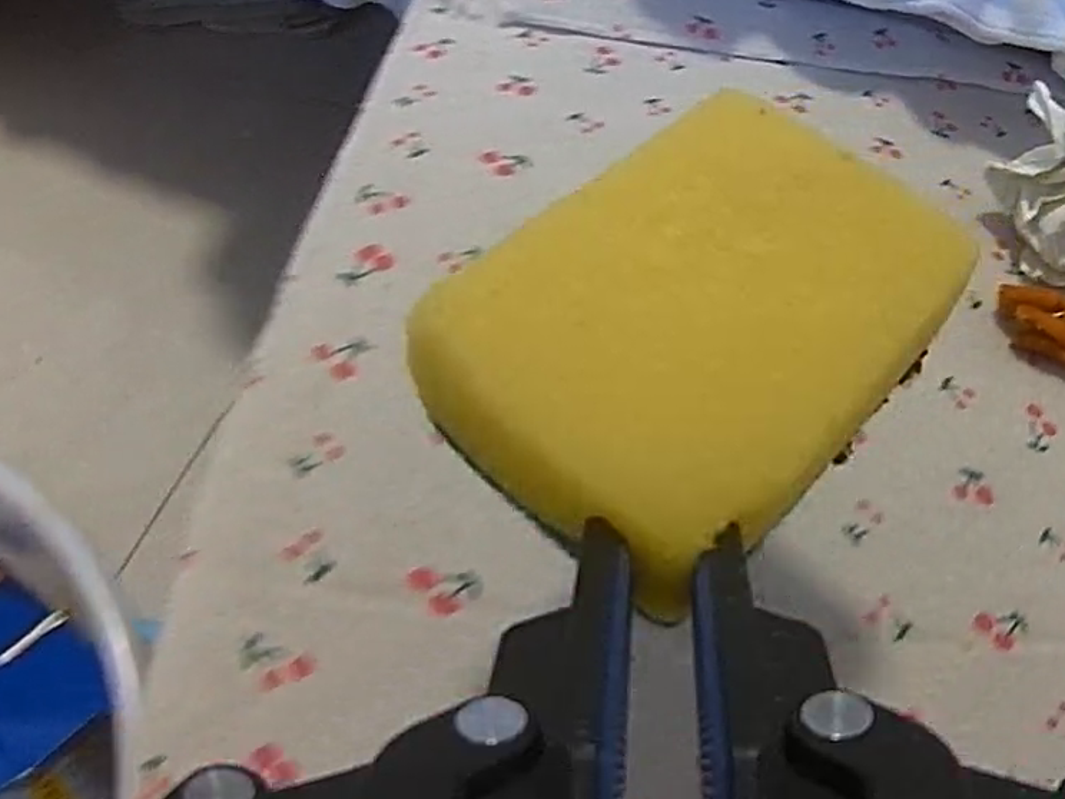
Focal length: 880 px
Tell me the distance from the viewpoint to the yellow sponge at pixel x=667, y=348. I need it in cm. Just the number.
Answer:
12.7
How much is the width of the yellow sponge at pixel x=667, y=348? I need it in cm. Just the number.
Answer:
5.9
